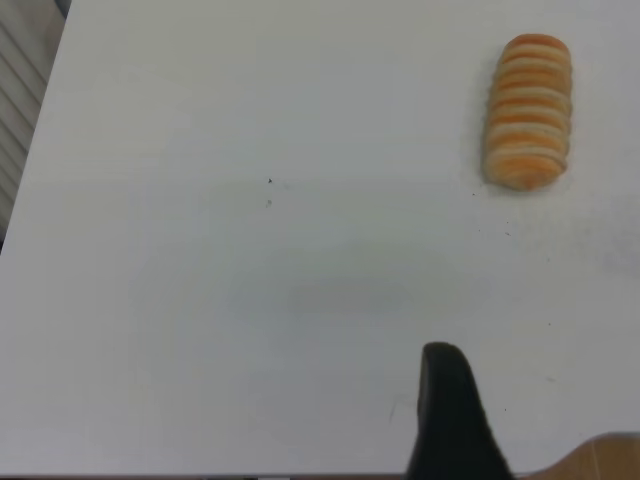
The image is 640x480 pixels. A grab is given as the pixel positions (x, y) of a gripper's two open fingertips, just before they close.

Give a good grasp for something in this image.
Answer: [[474, 110], [580, 124]]

